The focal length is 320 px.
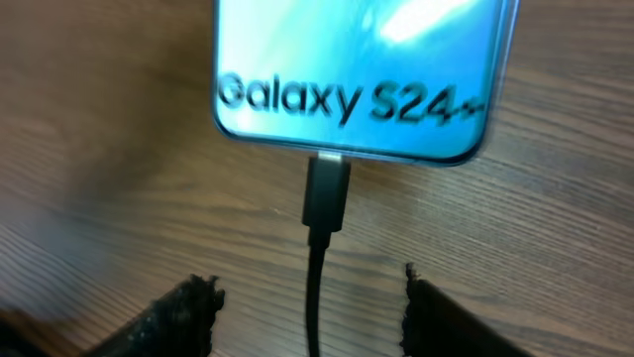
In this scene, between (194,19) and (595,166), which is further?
(194,19)

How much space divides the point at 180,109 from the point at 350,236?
0.662 ft

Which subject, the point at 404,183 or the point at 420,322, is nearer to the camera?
the point at 420,322

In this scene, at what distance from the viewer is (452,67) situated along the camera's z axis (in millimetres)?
73

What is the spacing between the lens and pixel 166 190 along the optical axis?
300mm

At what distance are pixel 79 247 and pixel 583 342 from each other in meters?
0.42

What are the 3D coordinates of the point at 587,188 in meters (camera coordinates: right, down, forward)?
(0.181, 0.008, 0.210)

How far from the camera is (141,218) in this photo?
30.4 cm

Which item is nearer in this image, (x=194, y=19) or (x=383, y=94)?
(x=383, y=94)

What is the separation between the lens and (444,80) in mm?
74

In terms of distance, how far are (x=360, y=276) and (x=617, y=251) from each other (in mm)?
164

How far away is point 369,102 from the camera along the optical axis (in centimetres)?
8.1

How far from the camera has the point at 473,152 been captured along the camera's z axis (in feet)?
0.25

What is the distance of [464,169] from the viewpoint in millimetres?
232

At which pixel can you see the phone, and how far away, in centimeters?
[358, 59], 8.0 centimeters

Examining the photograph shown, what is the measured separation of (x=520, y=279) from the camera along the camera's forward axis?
21.2 centimetres

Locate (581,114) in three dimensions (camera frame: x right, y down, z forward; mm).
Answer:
(182, -43, 217)
